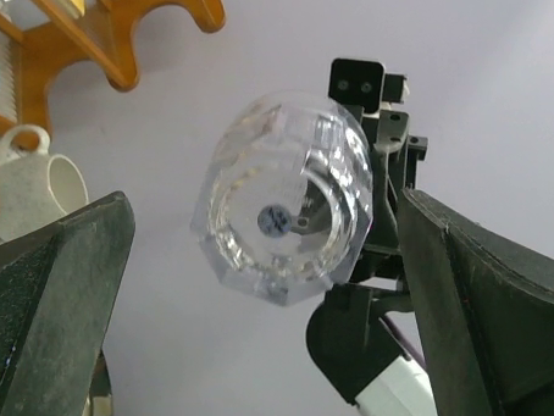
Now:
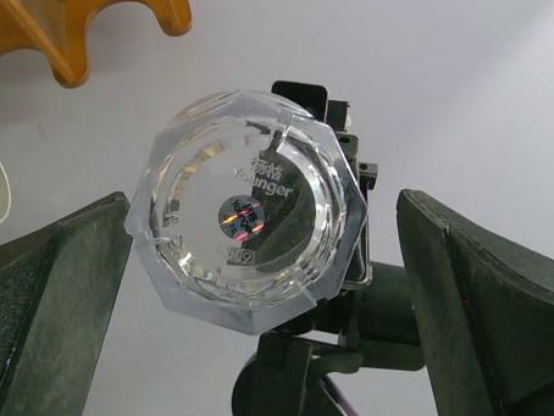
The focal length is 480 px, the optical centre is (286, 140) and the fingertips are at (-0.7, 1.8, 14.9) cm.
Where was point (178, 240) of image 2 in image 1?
[230, 237]
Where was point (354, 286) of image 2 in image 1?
[394, 250]
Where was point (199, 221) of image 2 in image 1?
[244, 223]
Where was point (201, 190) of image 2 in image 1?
[245, 201]
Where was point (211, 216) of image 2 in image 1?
[253, 219]
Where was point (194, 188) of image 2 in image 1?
[240, 199]
